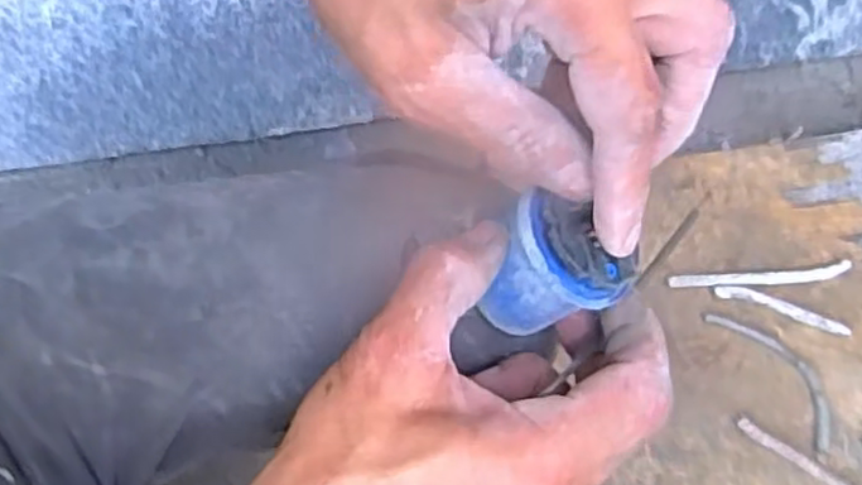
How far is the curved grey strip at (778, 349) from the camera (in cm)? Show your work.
Endpoints: (705, 312), (826, 457)
Real span ≈ 16.6 cm
Span in the image = √((826 - 705)² + (457 - 312)²) = 189 px
Focal length ≈ 870 px
Distance = focal length × real span / span in the image = 870 × 16.6 / 189 = 76.4 cm
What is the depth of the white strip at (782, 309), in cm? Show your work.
Endpoints: (715, 287), (851, 330)
Real span ≈ 13.2 cm
Span in the image = √((851 - 715)² + (330 - 287)²) = 143 px
Distance = focal length × real span / span in the image = 870 × 13.2 / 143 = 80.3 cm
